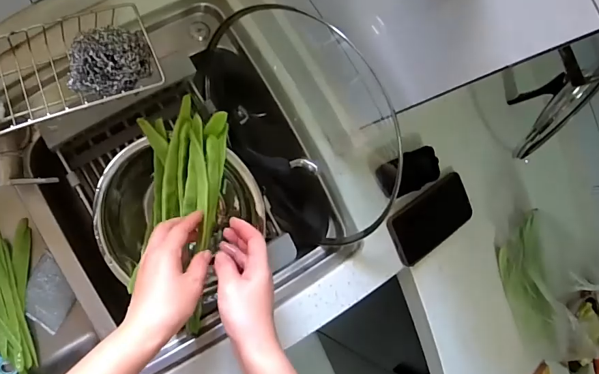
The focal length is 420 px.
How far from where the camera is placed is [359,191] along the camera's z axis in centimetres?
57.9

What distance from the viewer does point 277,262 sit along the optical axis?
56.9 cm

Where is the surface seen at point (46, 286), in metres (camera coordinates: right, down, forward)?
(-0.403, 0.159, 0.571)

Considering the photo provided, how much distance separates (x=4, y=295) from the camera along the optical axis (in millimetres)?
548

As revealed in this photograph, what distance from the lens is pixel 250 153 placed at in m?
0.500

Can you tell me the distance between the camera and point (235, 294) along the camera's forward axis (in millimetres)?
375

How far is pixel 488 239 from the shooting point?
66.2 centimetres

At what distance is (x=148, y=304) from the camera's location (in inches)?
13.32

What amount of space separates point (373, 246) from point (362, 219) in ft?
0.128

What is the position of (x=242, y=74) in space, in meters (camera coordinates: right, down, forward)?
(-0.072, -0.155, 0.560)

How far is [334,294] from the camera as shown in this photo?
21.75 inches

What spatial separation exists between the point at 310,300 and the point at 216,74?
0.331 meters

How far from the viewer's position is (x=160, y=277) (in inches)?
13.98

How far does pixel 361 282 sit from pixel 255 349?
25.0 centimetres

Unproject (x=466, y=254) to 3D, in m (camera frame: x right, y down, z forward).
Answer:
(0.279, 0.096, 0.643)
